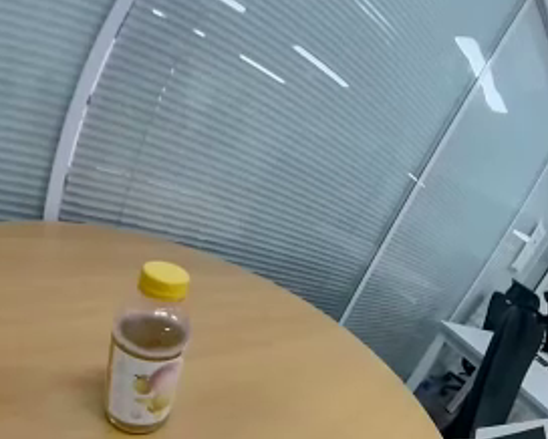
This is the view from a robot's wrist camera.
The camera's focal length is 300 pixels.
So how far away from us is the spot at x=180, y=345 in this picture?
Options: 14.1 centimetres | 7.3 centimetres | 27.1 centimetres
27.1 centimetres

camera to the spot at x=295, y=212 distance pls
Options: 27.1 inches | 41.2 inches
41.2 inches

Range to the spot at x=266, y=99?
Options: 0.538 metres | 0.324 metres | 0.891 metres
0.891 metres

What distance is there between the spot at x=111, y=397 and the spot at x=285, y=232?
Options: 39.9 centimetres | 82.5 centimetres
82.5 centimetres

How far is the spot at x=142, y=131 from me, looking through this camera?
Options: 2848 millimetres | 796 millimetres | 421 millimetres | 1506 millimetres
796 millimetres

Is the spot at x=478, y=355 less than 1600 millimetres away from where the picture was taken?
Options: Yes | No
Yes

